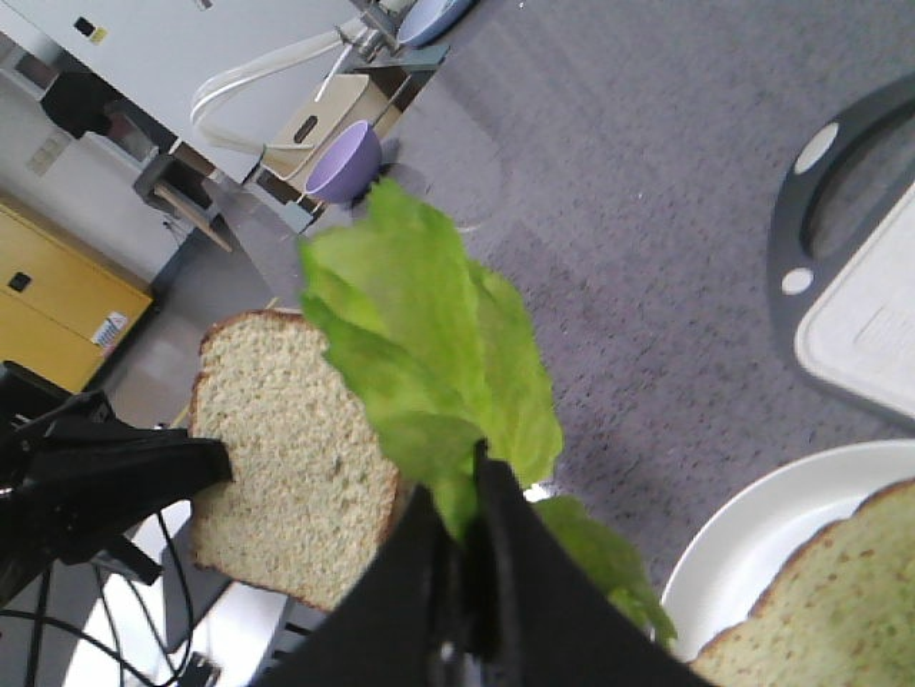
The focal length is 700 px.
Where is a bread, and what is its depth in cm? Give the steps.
Position in the image: (300, 521)
Edge pixels: (292, 313), (296, 597)
Span in pixels = sqrt((296 - 292)^2 + (597 - 313)^2) = 284 px
Real span ≈ 13.0 cm
Depth = focal length * real span / span in pixels = 700 * 13.0 / 284 = 32.0 cm
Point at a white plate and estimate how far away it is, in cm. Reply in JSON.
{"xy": [741, 547], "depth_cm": 30.3}
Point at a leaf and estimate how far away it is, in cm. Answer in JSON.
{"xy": [608, 558], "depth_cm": 15.0}
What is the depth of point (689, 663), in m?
0.278
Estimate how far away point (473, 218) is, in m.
0.694
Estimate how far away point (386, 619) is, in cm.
7.2
